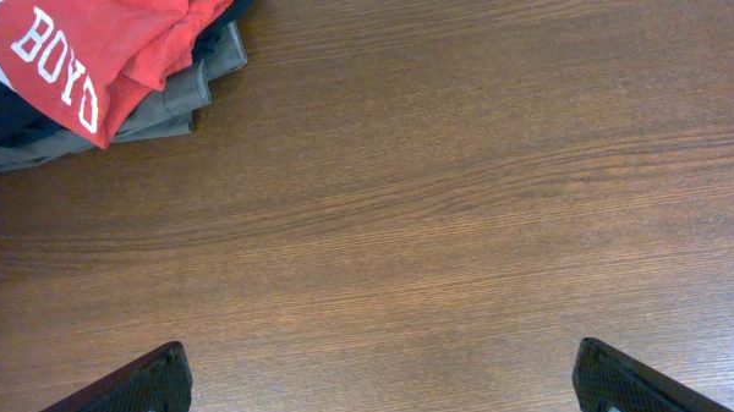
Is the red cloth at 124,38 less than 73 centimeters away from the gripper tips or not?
Yes.
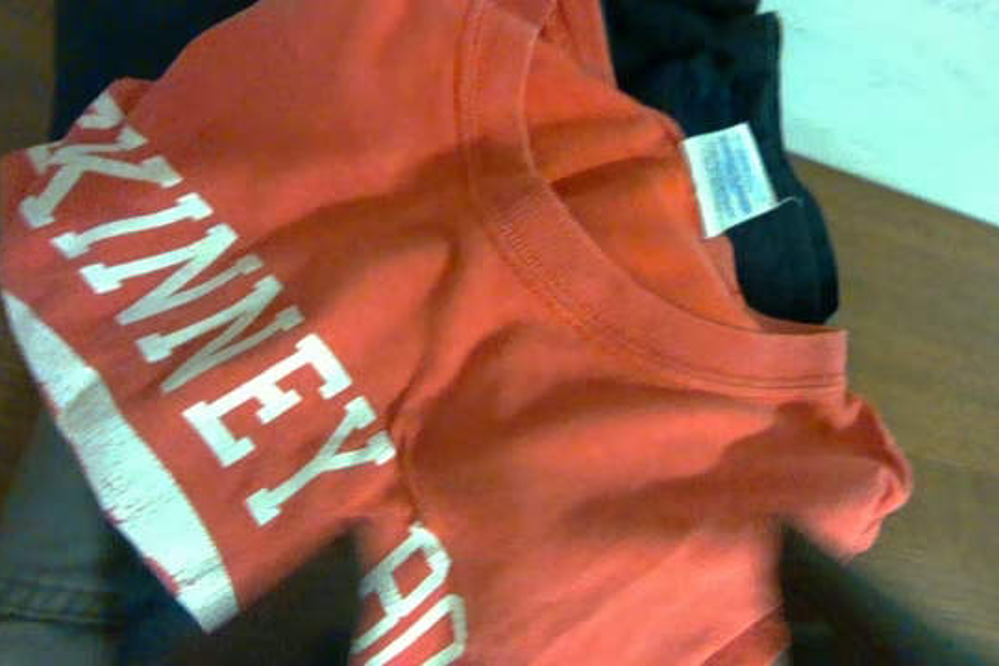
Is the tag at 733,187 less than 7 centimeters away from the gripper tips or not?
No.
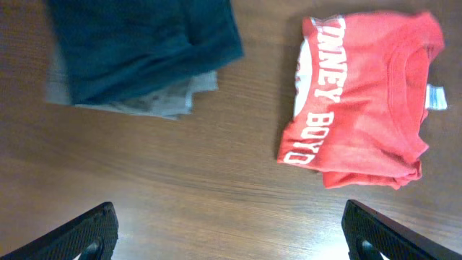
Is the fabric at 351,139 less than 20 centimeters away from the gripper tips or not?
No.
